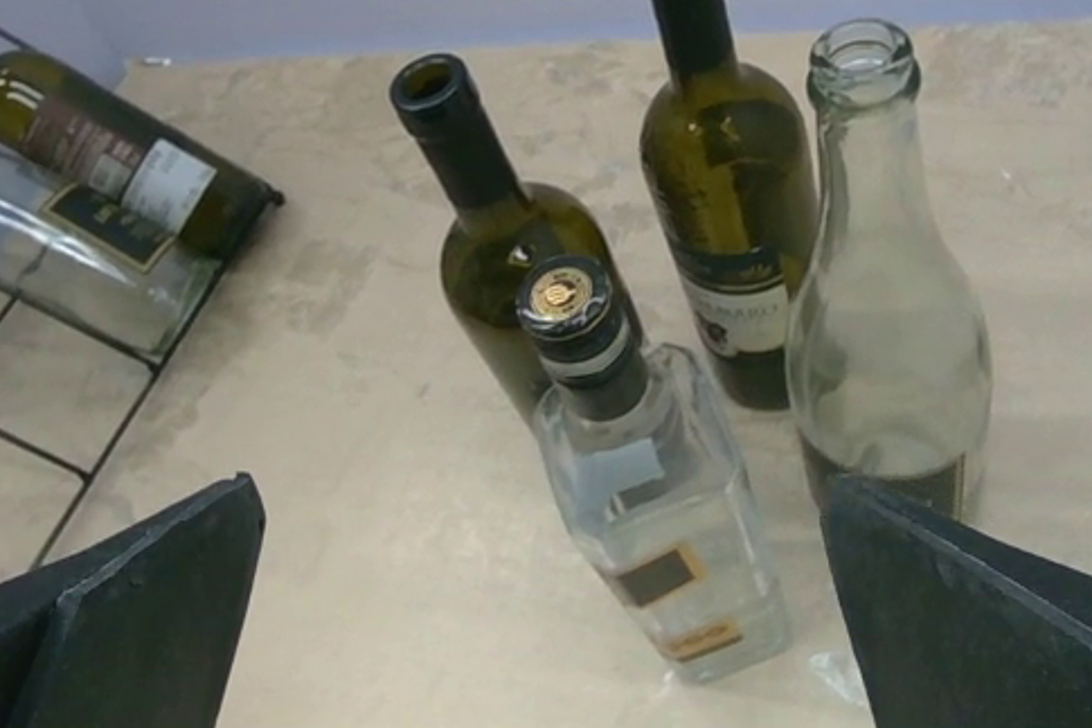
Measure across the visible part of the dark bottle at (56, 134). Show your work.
True size ≈ 7.0 cm
Endpoints: (38, 165), (89, 80)
Size in the image = √((89 − 38)² + (165 − 80)²) = 99 px
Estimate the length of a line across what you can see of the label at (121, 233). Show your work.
True size ≈ 8.1 cm
Endpoints: (51, 195), (162, 255)
Size in the image = √((162 − 51)² + (255 − 195)²) = 126 px
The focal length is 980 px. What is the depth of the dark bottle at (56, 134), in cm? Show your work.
Depth = focal length × true size ÷ size in the image = 980 × 7.0 ÷ 99 = 69.3 cm
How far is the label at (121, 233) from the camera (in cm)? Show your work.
Depth = focal length × true size ÷ size in the image = 980 × 8.1 ÷ 126 = 63.0 cm
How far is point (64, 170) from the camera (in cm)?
68.8
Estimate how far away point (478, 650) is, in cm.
51.4
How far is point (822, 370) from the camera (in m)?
0.385
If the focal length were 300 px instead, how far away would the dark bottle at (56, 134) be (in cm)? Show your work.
Depth = focal length × true size ÷ size in the image = 300 × 7.0 ÷ 99 = 21.2 cm
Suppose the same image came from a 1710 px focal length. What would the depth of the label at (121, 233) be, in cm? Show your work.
Depth = focal length × true size ÷ size in the image = 1710 × 8.1 ÷ 126 = 109.9 cm
